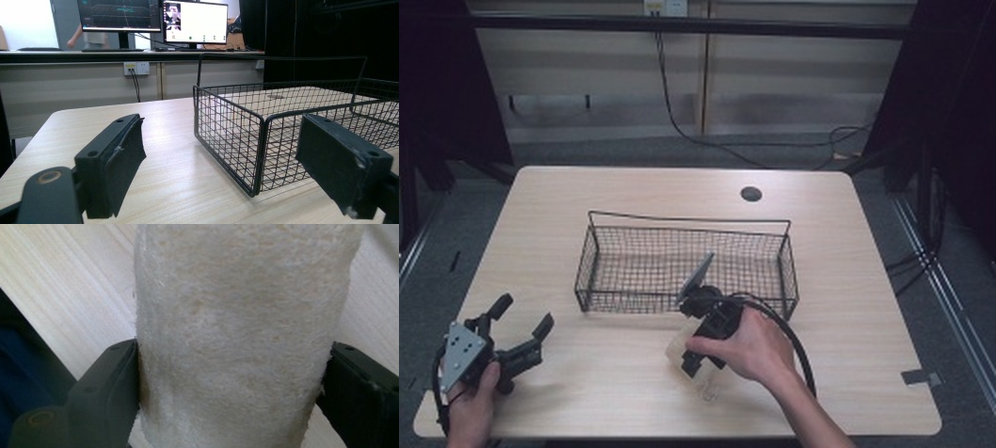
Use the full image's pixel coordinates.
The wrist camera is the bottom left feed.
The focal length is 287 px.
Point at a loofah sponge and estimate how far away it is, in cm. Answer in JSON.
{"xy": [240, 341], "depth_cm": 6.9}
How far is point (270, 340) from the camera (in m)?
0.069
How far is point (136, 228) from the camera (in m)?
0.148
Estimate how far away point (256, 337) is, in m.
0.069
